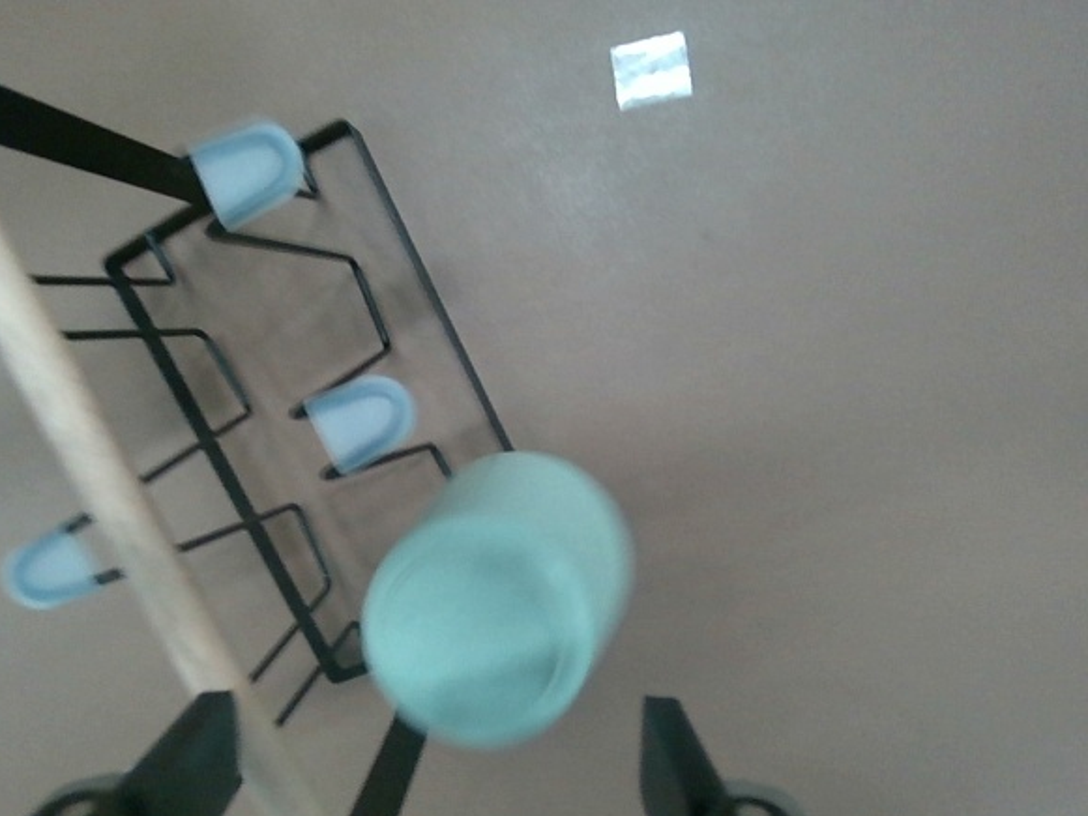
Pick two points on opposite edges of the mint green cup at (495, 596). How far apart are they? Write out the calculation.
Real span ≈ 5.9 cm
Edge pixels: (414, 527), (589, 677)
Span in the image = √((589 − 414)² + (677 − 527)²) = 230 px
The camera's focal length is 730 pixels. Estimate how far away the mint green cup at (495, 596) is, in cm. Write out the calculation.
Distance = focal length × real span ÷ span in the image = 730 × 5.9 ÷ 230 = 18.7 cm
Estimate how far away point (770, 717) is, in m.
0.34
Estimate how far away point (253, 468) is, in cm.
34.8
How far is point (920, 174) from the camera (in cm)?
29.2
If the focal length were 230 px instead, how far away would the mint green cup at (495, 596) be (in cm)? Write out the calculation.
Distance = focal length × real span ÷ span in the image = 230 × 5.9 ÷ 230 = 5.9 cm
